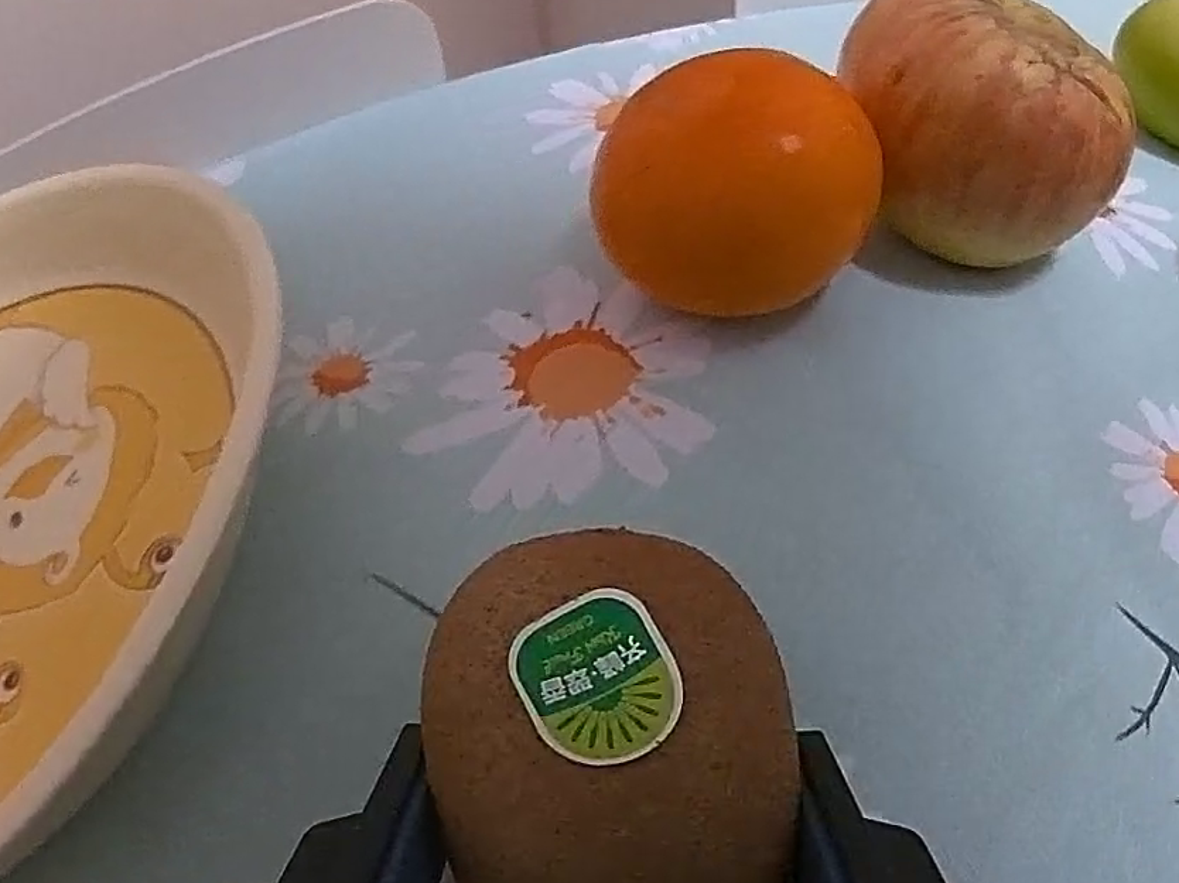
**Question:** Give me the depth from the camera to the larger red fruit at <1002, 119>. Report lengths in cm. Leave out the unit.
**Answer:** 14.3

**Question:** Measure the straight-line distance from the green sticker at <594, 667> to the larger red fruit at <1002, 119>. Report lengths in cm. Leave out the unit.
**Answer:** 13.0

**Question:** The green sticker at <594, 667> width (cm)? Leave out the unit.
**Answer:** 1.7

